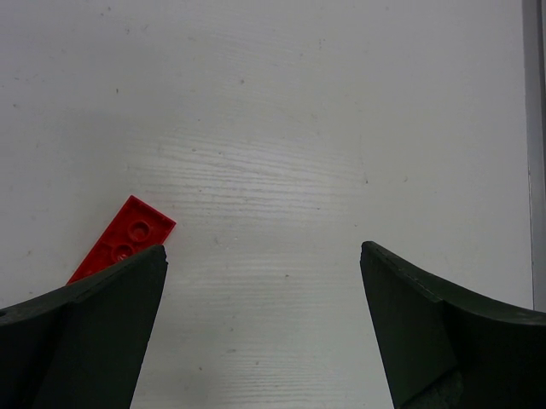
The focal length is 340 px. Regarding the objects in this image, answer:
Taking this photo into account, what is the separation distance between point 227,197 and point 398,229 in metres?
0.141

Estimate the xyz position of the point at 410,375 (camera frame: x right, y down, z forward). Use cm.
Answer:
(3.8, 4.8, 9.4)

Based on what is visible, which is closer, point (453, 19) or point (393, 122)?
point (393, 122)

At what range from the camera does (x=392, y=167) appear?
0.913 ft

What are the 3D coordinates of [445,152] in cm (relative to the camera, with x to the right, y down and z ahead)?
(15.1, -4.8, 29.6)

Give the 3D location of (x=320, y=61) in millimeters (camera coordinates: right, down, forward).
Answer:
(37, -117, 270)

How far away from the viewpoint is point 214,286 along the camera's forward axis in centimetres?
23.0

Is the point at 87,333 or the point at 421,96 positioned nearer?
the point at 87,333

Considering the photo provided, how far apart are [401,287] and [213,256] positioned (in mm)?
154

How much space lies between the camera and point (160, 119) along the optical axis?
23.1 cm

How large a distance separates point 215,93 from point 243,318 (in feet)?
0.529

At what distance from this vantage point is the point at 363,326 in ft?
0.842

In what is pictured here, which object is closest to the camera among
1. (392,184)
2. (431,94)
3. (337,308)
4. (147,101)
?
(147,101)

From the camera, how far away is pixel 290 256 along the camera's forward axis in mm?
246

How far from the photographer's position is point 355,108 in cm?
27.5

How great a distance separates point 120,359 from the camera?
105 mm

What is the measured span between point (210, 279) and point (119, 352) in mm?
125

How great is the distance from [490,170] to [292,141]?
0.193 meters

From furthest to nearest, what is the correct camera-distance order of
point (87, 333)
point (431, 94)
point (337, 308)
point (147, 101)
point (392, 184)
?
point (431, 94) → point (392, 184) → point (337, 308) → point (147, 101) → point (87, 333)

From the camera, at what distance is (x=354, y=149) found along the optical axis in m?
0.270

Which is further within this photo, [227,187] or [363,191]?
[363,191]

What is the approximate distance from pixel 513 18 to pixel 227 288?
383 mm

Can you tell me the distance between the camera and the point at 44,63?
214mm

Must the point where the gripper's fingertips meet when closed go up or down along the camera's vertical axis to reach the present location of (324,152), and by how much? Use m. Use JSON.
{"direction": "up", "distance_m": 0.061}

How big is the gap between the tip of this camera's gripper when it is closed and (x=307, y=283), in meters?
0.109

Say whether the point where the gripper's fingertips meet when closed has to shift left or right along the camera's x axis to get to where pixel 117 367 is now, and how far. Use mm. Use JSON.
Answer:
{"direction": "left", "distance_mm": 43}

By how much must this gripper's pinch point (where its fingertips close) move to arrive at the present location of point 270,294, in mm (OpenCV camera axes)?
(2, 43, 90)
